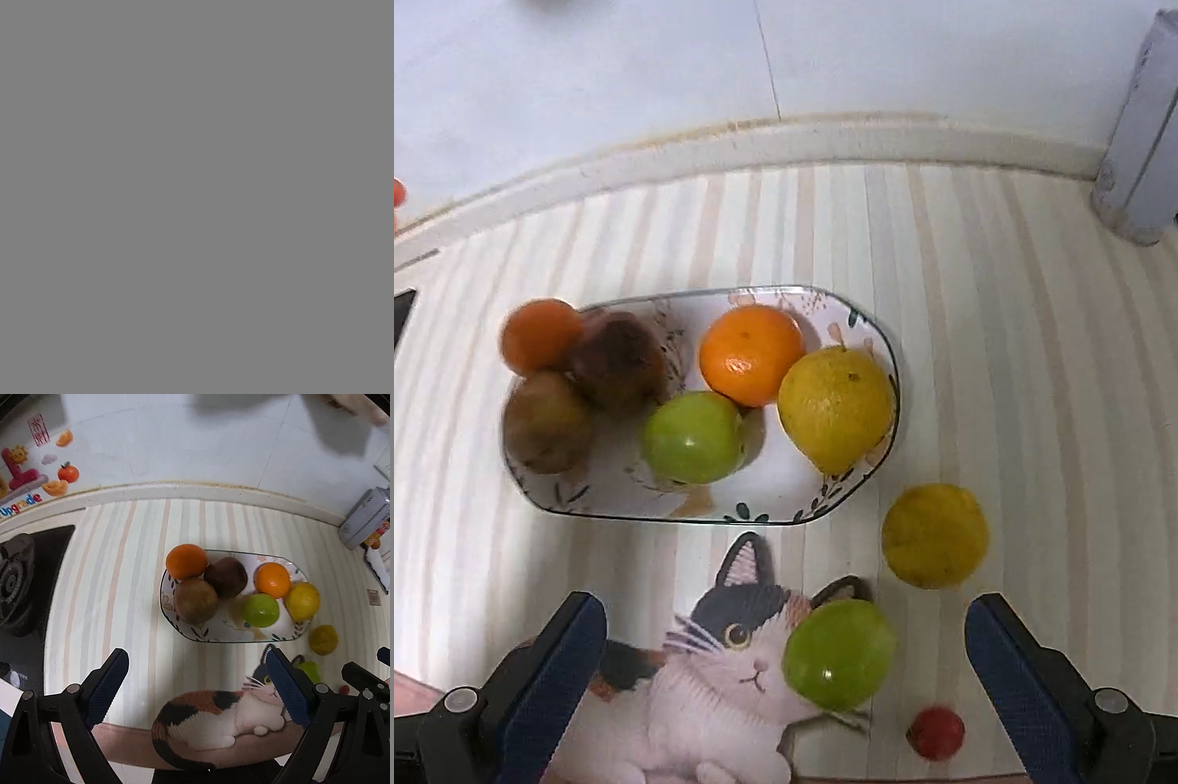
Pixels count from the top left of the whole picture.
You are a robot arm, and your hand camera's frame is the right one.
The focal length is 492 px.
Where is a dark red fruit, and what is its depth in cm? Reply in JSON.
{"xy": [619, 361], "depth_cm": 27.3}
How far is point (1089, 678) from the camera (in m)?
0.241
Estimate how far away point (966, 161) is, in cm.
35.8
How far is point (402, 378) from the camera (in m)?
0.393
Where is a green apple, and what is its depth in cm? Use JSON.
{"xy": [837, 655], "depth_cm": 22.7}
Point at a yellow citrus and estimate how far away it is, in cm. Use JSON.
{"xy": [837, 407], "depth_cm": 24.1}
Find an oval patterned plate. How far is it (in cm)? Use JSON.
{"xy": [596, 508], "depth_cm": 29.3}
